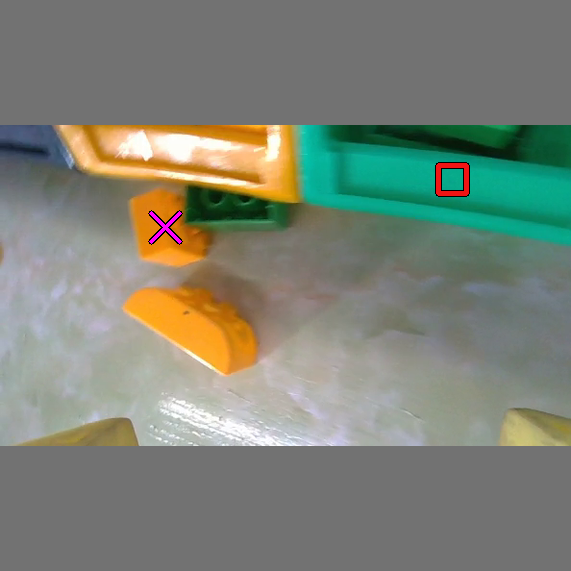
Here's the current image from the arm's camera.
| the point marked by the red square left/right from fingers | right by 5.0 cm |
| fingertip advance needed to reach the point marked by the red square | 7.1 cm |
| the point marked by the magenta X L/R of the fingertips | left |
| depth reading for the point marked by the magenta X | 17.8 cm |
